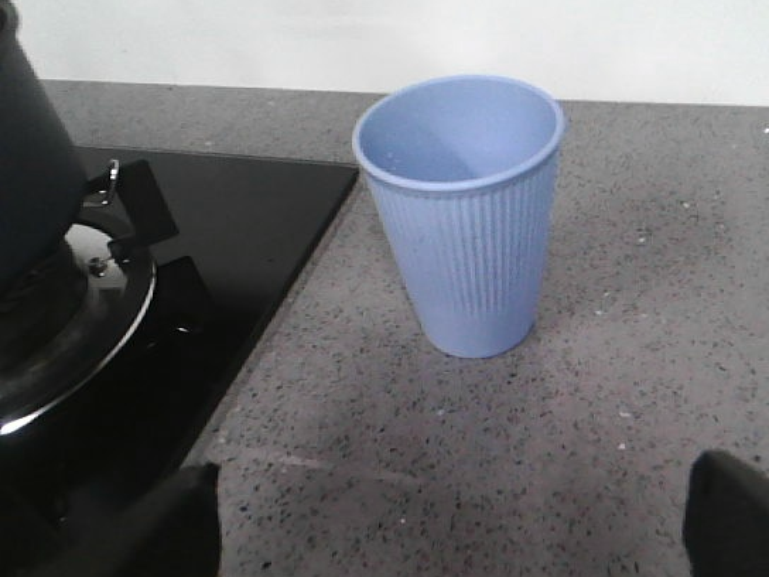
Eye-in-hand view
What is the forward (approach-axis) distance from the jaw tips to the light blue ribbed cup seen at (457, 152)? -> 21.8 cm.
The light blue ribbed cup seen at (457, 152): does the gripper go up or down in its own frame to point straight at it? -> Up.
